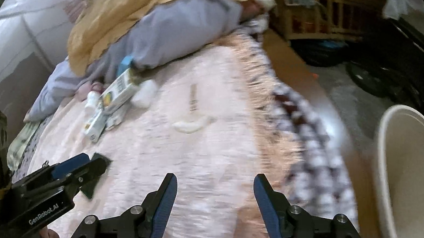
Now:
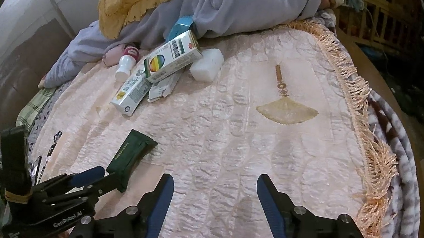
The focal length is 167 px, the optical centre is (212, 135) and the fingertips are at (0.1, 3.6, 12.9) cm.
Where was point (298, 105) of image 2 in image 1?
[202, 115]
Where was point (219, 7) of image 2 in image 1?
[148, 44]
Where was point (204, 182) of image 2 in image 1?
[135, 185]
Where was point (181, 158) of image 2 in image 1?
[124, 169]
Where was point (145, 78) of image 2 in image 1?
[102, 111]
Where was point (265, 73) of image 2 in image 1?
[184, 93]
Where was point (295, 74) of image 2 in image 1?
[206, 88]
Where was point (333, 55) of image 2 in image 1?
[245, 61]
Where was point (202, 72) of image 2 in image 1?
[137, 102]
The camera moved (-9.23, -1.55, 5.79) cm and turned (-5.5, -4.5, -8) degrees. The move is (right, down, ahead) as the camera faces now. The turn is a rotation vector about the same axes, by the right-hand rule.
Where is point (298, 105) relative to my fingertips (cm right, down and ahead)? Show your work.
Same point in image 1: (202, 115)
Lens distortion: too large to triangulate
Depth by eye ≈ 17.7 cm
Right of the camera ≈ 10.2 cm
Down from the camera ≈ -3.5 cm
Offset = (right, down, depth) - fingertips = (10.2, -3.5, 17.7) - (0.1, 3.6, 12.9) = (10.1, -7.1, 4.8) cm
Is that point where the fingertips would close? no
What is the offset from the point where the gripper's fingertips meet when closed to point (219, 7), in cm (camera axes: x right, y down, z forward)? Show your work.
Same point in image 1: (148, 44)
Lens distortion: too large to triangulate
Depth by eye ≈ 22.2 cm
Right of the camera ≈ 1.1 cm
Down from the camera ≈ -21.6 cm
Offset = (right, down, depth) - fingertips = (1.1, -21.6, 22.2) - (0.1, 3.6, 12.9) = (1.0, -25.2, 9.3) cm
Is that point where the fingertips would close? no
